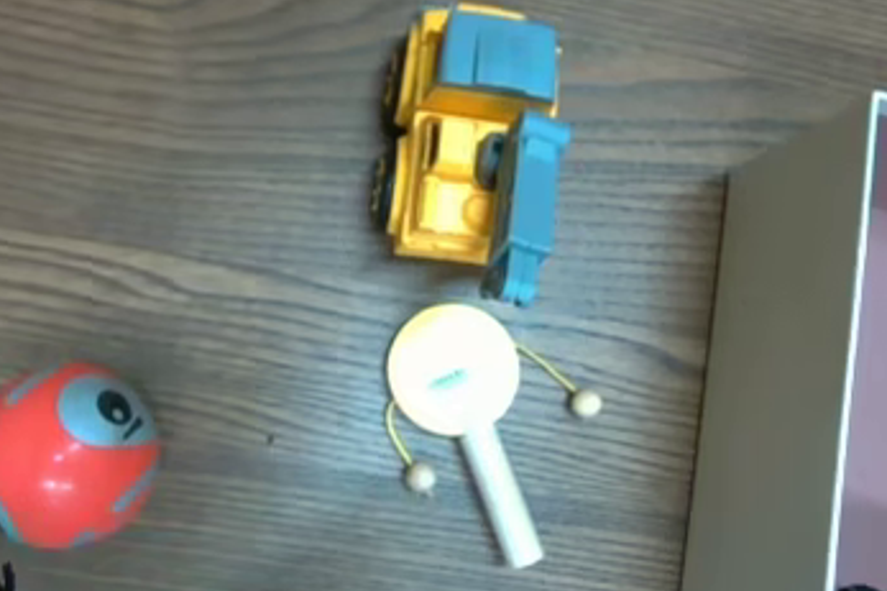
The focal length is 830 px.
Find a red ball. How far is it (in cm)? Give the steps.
Position in the image: (65, 459)
Edge pixels: (40, 375), (89, 542)
Apparent span = sqrt((89 - 40)^2 + (542 - 375)^2) = 174 px
Actual span: about 5.4 cm
Distance = focal length * actual span / apparent span = 830 * 5.4 / 174 = 25.8 cm
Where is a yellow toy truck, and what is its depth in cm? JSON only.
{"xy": [474, 154], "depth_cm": 27.9}
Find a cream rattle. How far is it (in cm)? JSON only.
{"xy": [461, 405], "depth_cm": 31.6}
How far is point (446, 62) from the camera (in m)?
0.274
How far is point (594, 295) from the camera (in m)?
0.341
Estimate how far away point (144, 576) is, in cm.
30.2
